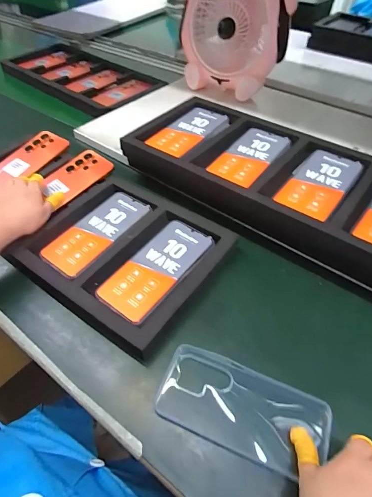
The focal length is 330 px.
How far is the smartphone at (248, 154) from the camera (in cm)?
53.2
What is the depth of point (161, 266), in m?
0.450
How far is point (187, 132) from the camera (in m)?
0.582
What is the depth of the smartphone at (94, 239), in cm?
50.2
